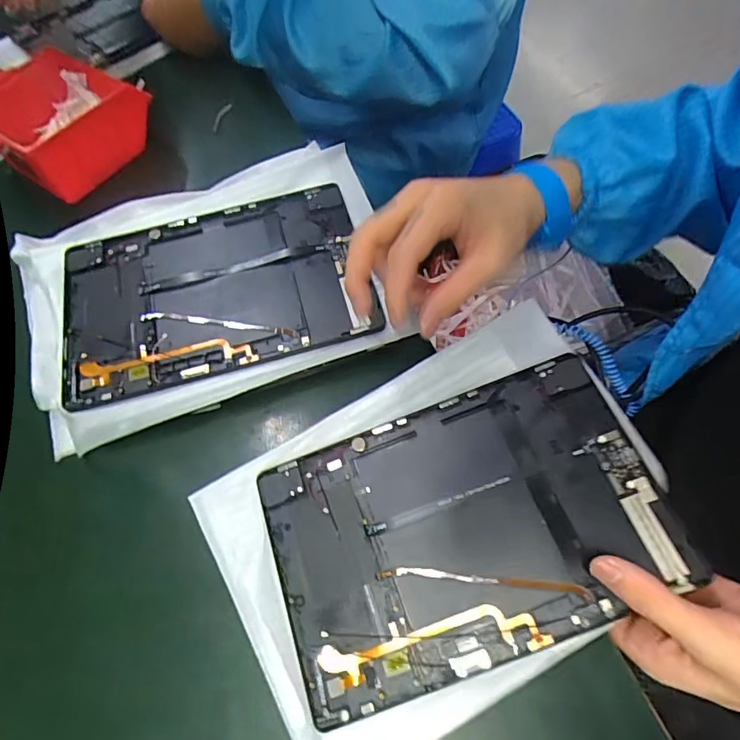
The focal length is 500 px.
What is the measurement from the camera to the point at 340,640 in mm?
295

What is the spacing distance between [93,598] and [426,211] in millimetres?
315

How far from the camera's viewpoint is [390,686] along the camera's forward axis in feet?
0.921

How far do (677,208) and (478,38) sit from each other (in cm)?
27.1

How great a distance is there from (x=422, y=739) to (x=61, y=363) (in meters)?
0.336

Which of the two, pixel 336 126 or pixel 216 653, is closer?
pixel 216 653

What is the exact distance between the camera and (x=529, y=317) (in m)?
0.360

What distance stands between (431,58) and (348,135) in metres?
0.253

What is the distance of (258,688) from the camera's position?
293 mm

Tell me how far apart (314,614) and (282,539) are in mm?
50

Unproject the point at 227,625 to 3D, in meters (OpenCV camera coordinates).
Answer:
(-0.088, 0.158, 0.307)

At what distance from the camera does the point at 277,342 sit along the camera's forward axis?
1.202 ft

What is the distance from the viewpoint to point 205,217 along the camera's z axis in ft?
1.385

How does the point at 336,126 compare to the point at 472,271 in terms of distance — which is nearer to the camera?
the point at 472,271

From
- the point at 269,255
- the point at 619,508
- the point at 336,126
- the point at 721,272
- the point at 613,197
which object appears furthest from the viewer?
the point at 336,126

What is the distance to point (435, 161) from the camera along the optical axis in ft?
2.784

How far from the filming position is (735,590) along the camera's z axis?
29.3 centimetres

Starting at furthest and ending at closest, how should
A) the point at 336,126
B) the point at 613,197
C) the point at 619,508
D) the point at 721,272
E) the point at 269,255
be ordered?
the point at 336,126 → the point at 269,255 → the point at 613,197 → the point at 619,508 → the point at 721,272

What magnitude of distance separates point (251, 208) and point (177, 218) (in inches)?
2.43

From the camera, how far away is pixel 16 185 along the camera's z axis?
0.496 metres

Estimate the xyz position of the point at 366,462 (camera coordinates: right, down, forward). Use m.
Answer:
(-0.002, 0.063, 0.338)

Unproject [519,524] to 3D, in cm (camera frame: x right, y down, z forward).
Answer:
(9.2, 9.5, 30.7)

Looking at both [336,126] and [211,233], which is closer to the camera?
[211,233]
